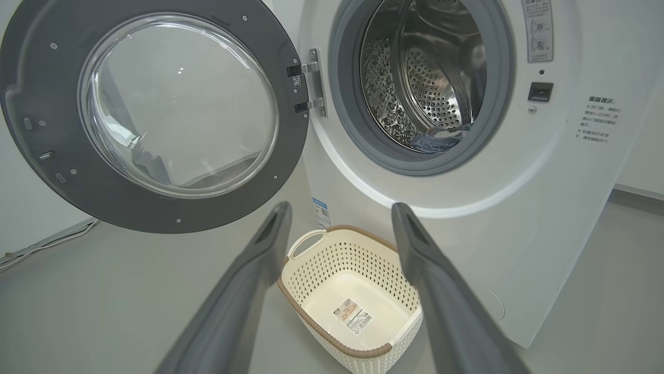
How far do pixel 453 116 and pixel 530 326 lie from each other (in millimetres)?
550

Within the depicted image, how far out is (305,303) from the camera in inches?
24.05

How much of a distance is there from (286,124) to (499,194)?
399 millimetres

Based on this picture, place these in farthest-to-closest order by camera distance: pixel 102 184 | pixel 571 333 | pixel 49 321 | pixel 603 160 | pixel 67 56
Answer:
pixel 49 321, pixel 571 333, pixel 102 184, pixel 67 56, pixel 603 160

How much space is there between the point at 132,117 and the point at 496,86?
1.636 feet

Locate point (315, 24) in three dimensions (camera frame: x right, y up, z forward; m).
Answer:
(-0.028, 0.344, 0.481)

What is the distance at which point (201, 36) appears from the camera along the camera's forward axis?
364mm

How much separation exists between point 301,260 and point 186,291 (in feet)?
1.214

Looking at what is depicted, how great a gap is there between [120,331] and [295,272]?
1.549 ft

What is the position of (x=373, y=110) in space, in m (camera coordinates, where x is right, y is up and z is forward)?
(0.100, 0.221, 0.592)

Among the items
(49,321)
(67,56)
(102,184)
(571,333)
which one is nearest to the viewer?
(67,56)

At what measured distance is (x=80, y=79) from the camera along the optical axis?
335 millimetres

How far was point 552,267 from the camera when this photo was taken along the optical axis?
0.354 metres

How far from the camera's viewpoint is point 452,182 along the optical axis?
1.397 feet

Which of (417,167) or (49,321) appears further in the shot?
(49,321)

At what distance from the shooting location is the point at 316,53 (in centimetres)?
50.8

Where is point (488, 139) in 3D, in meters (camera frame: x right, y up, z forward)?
(0.225, 0.093, 0.357)

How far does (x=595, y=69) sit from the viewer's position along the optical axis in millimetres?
237

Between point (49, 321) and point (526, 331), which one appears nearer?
point (526, 331)

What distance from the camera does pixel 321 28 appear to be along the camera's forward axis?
477mm

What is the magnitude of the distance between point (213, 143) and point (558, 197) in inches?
20.29

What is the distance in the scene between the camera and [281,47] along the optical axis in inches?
18.35

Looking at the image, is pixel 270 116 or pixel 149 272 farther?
pixel 149 272
